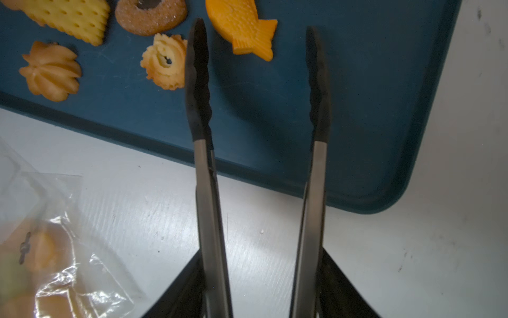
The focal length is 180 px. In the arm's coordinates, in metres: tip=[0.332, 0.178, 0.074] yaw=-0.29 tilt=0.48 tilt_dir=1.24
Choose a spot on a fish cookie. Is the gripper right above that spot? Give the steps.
Fish cookie: at (241, 27)
Where the gripper would land: (257, 218)
Offset right in the image ≈ -0.014 m
Offset up in the image ≈ 0.142 m
Image right, in the arm's axes = (cos(yaw), sin(yaw)) = (cos(-0.29), sin(-0.29)) = (0.958, -0.286)
Image up, in the arm's axes = (-sin(yaw), cos(yaw)) = (0.286, 0.958)
Move = offset right · image right + offset up · image up = -0.014 · (0.958, -0.286) + 0.142 · (0.286, 0.958) = (0.027, 0.140) m
Target = tip + move = (0.332, 0.178) + (0.027, 0.140) = (0.359, 0.318) m
Length of the move = √(0.027² + 0.140²) = 0.143 m
Lined up (within 0.02 m)? 0.143 ≥ 0.02, so no
